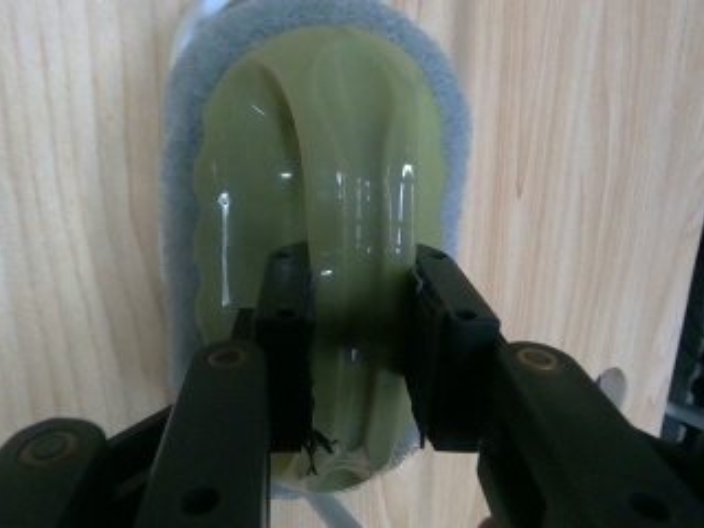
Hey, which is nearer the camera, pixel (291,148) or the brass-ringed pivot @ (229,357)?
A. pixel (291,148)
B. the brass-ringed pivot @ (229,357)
B
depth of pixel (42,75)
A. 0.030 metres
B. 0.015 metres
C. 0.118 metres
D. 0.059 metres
C
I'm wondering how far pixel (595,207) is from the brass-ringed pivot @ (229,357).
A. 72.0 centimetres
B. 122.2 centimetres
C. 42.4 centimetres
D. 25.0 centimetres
D
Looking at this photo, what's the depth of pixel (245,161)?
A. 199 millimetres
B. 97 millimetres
B
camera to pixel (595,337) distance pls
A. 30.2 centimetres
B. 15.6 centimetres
A
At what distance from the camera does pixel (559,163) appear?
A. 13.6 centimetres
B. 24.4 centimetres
B
